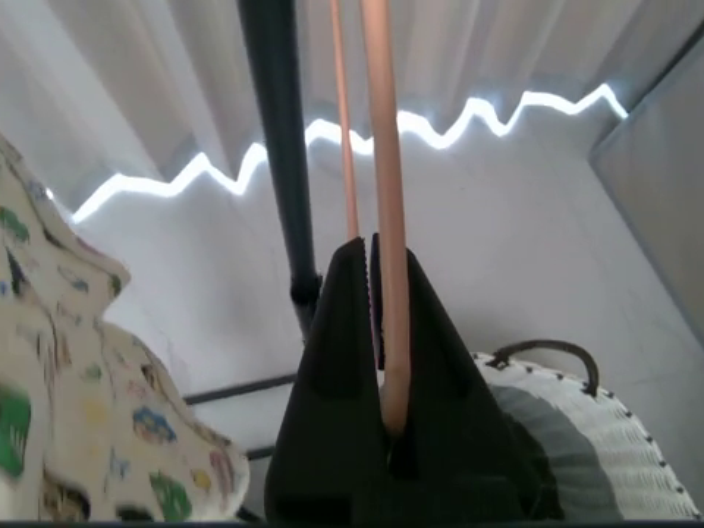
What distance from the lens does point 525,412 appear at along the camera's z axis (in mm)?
861

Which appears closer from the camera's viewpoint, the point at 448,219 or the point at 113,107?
the point at 113,107

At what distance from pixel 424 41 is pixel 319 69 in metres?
0.240

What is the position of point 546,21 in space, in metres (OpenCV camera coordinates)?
(0.424, -0.530, 1.044)

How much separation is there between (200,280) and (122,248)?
0.734ft

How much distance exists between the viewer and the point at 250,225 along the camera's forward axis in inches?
48.60

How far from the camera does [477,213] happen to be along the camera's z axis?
1.269 m

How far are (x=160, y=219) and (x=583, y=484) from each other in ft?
3.600

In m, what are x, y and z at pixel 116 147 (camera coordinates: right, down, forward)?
(-0.567, -0.282, 1.112)

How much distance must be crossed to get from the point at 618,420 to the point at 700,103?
0.812m

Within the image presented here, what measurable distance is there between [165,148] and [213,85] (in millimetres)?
243

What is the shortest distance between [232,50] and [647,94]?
3.344 ft

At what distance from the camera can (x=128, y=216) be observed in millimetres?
1220

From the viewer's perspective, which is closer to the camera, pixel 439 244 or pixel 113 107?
pixel 113 107

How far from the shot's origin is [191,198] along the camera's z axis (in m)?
1.246

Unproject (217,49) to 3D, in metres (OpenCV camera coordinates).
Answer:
(-0.268, -0.431, 0.931)

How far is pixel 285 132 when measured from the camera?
222 mm

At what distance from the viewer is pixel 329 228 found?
4.085 ft

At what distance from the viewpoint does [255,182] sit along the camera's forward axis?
50.12 inches

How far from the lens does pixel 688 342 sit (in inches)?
47.01
